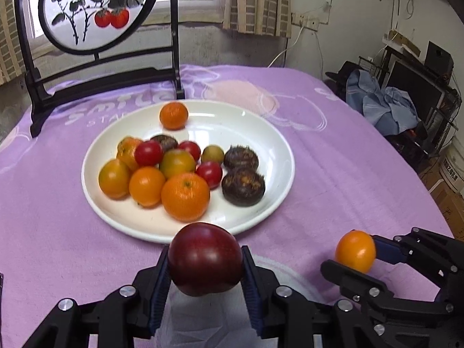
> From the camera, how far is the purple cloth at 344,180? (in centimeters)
25.5 centimeters
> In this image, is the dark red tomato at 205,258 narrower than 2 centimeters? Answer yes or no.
no
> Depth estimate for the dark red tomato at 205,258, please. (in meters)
0.092 meters
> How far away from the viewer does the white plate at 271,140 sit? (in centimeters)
27.0 centimeters
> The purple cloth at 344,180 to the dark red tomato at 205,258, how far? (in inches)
10.5 inches
